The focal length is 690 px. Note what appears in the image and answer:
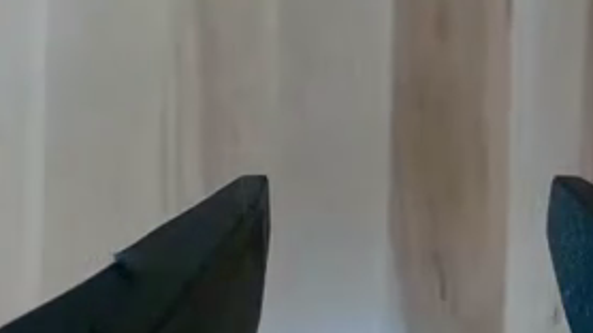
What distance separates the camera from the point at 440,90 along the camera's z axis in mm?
256

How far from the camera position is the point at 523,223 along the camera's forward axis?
25.6 cm

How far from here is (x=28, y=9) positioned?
278mm

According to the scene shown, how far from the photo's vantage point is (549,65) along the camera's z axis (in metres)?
0.249

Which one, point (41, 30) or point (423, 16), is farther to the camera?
point (41, 30)

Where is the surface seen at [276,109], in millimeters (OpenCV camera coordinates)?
(-7, -22, 266)

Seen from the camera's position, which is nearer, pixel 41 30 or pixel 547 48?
pixel 547 48

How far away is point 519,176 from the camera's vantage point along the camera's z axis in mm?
255

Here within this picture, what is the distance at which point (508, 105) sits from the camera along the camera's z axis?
25.3 cm

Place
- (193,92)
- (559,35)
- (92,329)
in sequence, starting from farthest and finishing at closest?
(193,92) > (559,35) > (92,329)

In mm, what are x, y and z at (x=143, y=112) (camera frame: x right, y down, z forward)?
(-59, -22, 274)

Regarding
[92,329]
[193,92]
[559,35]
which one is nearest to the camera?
[92,329]

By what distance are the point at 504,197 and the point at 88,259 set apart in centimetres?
16.3

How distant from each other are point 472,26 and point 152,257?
201 mm

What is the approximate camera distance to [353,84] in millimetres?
261

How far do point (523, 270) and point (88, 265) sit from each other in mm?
168

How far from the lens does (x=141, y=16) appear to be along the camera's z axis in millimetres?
271

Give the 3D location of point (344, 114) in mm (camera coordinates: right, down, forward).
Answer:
(19, -20, 262)

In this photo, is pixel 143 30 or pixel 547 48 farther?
pixel 143 30

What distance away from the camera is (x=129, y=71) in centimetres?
27.4

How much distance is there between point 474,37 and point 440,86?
0.074ft

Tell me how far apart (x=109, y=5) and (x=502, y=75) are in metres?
0.154

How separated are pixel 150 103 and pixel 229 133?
33mm
